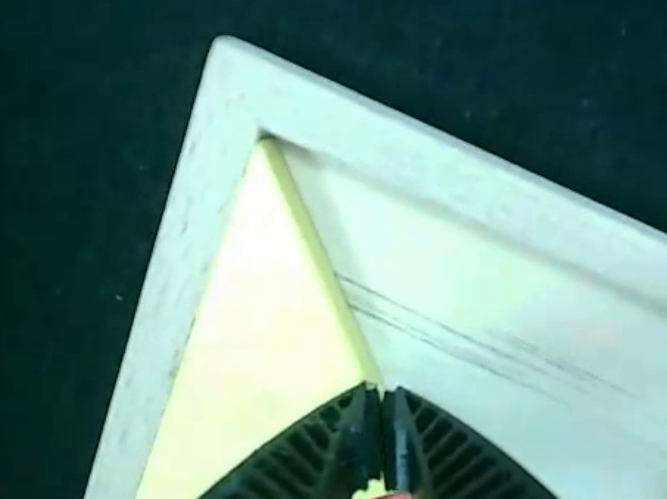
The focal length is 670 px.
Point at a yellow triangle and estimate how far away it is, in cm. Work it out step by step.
Pixel: (276, 345)
Opposite edges: (184, 351), (329, 399)
Apparent size = sqrt((329 - 184)^2 + (399 - 351)^2) = 153 px
True size ≈ 2.8 cm
Distance from the camera = focal length * true size / apparent size = 670 * 2.8 / 153 = 12.3 cm
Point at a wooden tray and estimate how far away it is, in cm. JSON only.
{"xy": [655, 380], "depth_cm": 12.2}
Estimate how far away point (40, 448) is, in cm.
13.3
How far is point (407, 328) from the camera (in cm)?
11.8
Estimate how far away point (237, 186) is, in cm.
10.7
